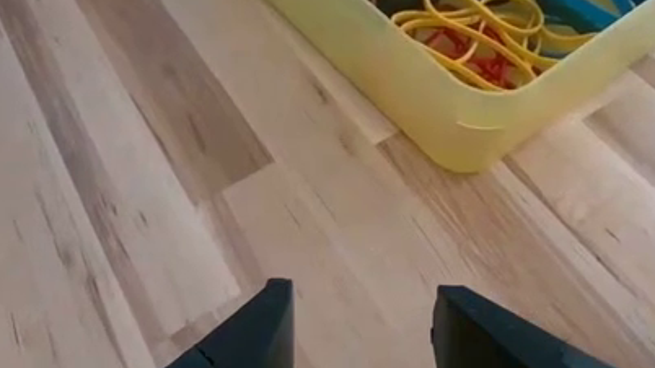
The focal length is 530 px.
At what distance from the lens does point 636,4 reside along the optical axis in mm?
279

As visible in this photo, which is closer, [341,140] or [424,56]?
[424,56]

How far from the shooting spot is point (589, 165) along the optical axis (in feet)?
0.80

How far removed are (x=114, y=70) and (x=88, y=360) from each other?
157mm

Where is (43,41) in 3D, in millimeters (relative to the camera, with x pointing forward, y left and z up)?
(304, 163, 82)

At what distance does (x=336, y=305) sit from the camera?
0.21m

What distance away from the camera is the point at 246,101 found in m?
0.27

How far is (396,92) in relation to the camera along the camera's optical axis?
0.770 feet

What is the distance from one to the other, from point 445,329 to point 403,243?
13.6 centimetres

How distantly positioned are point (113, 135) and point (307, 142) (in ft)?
0.32

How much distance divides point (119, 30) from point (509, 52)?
21.4 cm

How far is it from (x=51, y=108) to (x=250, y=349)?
0.25 m

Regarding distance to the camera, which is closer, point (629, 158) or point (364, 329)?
point (364, 329)

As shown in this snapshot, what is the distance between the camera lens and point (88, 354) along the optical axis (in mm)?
209

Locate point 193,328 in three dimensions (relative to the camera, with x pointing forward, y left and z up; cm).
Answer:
(21.3, 5.5, -5.9)

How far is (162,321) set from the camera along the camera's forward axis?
215 millimetres

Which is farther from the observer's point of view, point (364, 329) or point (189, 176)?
point (189, 176)

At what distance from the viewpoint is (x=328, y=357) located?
0.20 metres

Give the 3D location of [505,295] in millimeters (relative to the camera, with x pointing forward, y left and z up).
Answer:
(214, -73, -46)

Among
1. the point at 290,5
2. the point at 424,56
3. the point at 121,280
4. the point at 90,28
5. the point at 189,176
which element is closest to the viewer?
the point at 424,56

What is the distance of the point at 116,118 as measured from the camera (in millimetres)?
272

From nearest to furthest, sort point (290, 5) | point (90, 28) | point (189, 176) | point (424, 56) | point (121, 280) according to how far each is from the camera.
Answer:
point (424, 56)
point (121, 280)
point (189, 176)
point (290, 5)
point (90, 28)

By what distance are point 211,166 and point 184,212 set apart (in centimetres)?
2.6
